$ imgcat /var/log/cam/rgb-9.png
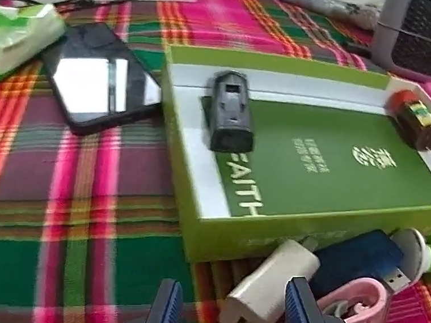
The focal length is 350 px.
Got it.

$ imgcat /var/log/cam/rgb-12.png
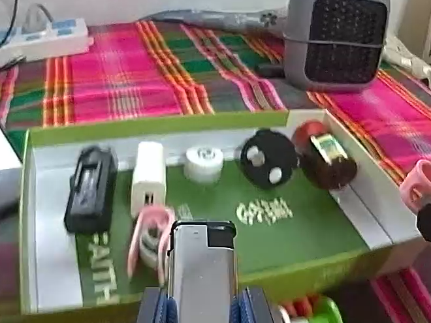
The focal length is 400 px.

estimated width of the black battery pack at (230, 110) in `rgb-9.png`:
24 millimeters
